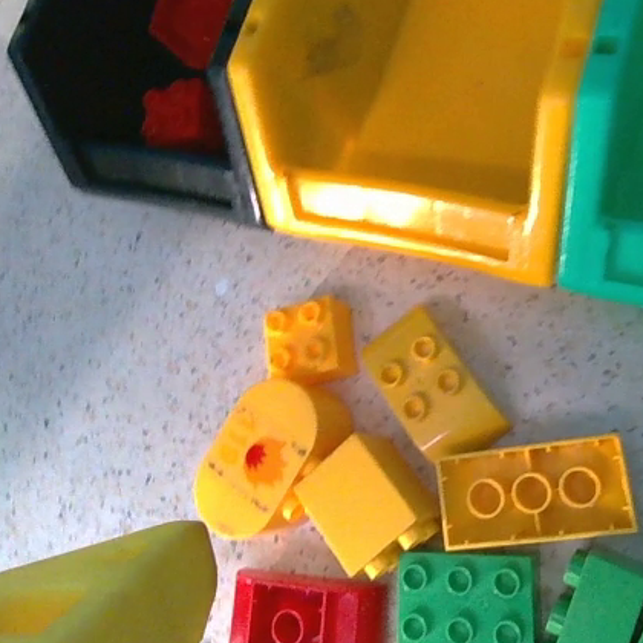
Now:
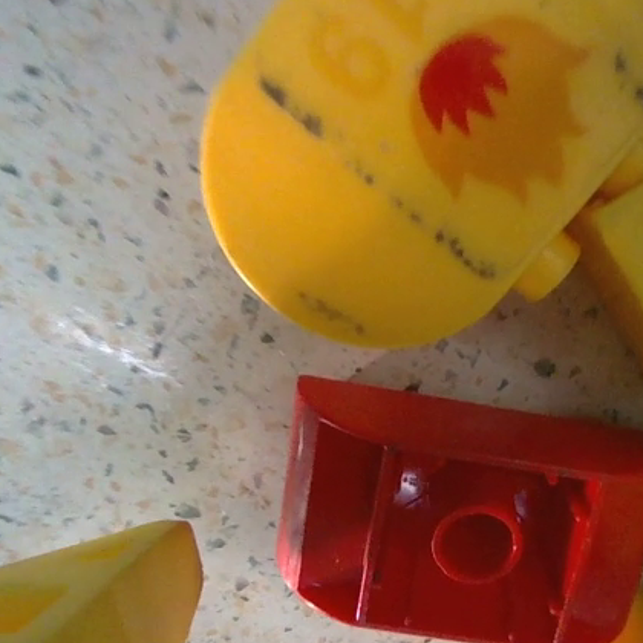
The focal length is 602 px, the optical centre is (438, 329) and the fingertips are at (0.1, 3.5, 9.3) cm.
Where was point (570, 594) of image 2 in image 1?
out of view
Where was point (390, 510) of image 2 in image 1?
[253, 612]
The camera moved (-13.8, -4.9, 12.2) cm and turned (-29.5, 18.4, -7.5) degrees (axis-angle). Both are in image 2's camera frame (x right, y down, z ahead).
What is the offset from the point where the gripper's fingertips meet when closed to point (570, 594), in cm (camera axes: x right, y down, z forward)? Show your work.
In image 1: out of view, so can't triangulate
Estimated depth ≈ 8.8 cm
Right of the camera = (x - centre x) × depth / focal length = (570 - 438) × 8.8 / 602 = 1.9 cm
Down from the camera = (y - centre y) × depth / focal length = (594 - 329) × 8.8 / 602 = 3.9 cm
Offset = (right, down, depth) - fingertips = (1.9, 3.9, 8.8) - (0.1, 3.5, 9.3) = (1.8, 0.4, -0.5) cm
Between the fingers? yes
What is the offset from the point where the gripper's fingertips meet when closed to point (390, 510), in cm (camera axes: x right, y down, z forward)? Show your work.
In image 1: (253, 612)
Lens distortion: small
Corrected for the turn = (253, 612) rotated by (29.5, -18.4, 7.5) degrees = (18, 258)
Disparity in x = 18 - 390 = -372 px
Pixels from centre = 18 - 438 = -420 px
Depth = (focal length × move right - pixels from centre × move ahead) / disparity = (602 × (-13.8) - (-420) × 12.2) / (-372) = (-8307.6 - (-5124)) / (-372) = -3183.6 / (-372) = 8.6 cm
Right of the camera = (x - centre x) × depth / focal length = (390 - 438) × 8.6 / 602 = -0.7 cm
Down from the camera = (y - centre y) × depth / focal length = (510 - 329) × 8.6 / 602 = 2.6 cm
Offset = (right, down, depth) - fingertips = (-0.7, 2.6, 8.6) - (0.1, 3.5, 9.3) = (-0.8, -0.9, -0.7) cm
Between the fingers? maybe
